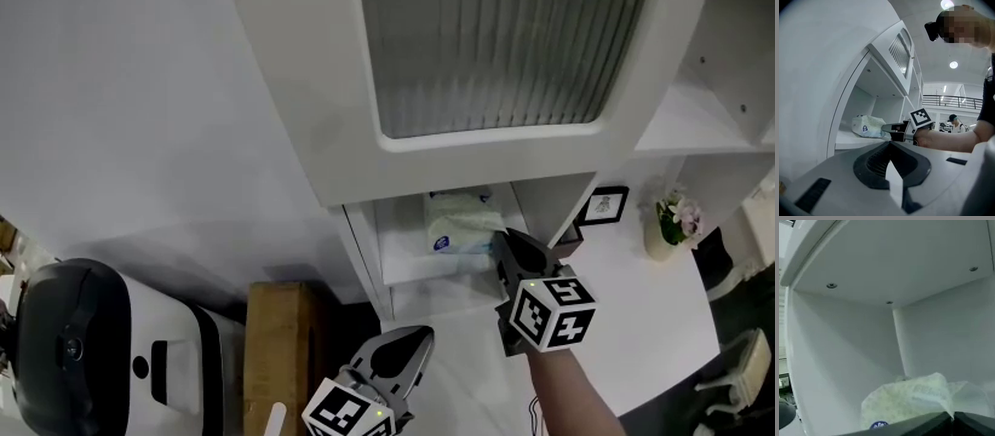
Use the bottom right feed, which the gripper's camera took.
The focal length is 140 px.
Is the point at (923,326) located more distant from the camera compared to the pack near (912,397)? Yes
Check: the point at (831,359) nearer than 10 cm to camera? No
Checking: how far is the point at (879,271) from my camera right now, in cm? 21.4 cm
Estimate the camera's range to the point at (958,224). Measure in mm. 123 mm
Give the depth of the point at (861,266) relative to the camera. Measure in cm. 19.9 cm
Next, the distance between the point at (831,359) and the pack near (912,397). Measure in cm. 15.3 cm
